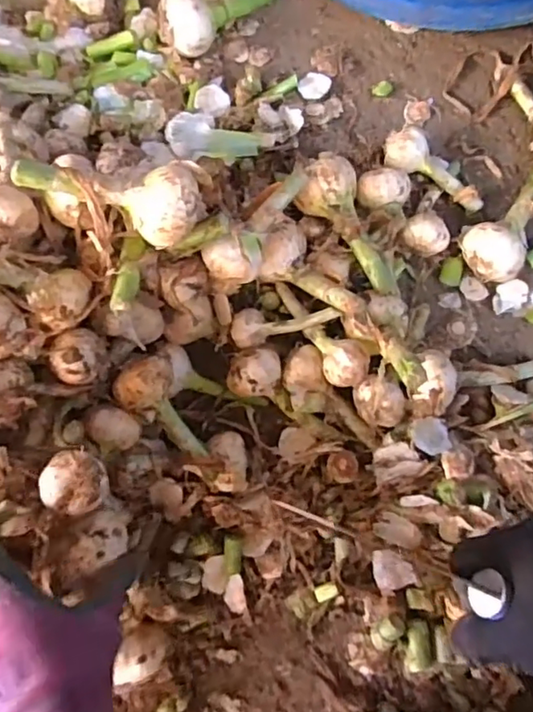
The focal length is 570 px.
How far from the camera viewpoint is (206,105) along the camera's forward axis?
0.579 meters

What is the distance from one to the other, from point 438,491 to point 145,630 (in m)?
0.259

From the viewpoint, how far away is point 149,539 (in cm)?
53.0

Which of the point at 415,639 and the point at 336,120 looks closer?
the point at 415,639

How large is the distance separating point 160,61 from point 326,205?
269 millimetres

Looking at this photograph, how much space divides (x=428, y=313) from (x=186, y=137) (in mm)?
297

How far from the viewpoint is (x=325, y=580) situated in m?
0.526

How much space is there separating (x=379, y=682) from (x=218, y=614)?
150 millimetres

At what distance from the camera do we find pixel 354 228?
1.683 ft

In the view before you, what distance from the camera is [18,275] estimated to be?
0.430 m

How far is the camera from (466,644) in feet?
1.092

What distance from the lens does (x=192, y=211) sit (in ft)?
1.398

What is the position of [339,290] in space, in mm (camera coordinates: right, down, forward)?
(65, -58, 491)

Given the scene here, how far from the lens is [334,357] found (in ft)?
1.643

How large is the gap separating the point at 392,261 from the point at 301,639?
0.352 m

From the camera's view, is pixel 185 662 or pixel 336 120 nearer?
pixel 185 662

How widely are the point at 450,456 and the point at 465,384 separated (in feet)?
0.269

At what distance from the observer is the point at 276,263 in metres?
0.518

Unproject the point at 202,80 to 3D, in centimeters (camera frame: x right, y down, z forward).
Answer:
(-7.1, -30.1, 59.5)

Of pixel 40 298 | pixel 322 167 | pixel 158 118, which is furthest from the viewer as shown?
pixel 158 118

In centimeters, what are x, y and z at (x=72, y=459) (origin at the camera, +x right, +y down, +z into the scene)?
(-13.5, 7.1, 42.6)

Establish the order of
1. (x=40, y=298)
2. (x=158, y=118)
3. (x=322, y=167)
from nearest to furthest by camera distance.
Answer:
1. (x=40, y=298)
2. (x=322, y=167)
3. (x=158, y=118)
